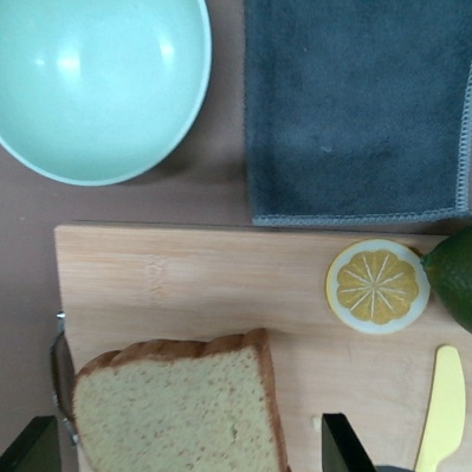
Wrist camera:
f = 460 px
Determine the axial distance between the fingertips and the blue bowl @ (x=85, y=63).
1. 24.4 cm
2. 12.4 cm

2.

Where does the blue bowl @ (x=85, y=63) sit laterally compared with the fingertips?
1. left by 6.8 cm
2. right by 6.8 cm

1.

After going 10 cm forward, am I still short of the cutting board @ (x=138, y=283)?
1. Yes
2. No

1.

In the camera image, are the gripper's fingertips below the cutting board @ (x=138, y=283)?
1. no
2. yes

2.

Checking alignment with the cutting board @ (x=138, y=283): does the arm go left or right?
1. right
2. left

2.

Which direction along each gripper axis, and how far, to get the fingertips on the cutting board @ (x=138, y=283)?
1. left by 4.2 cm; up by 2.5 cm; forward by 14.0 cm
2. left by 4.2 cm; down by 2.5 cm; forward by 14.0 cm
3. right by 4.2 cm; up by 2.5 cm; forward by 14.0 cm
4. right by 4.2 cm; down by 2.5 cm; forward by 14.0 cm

1.

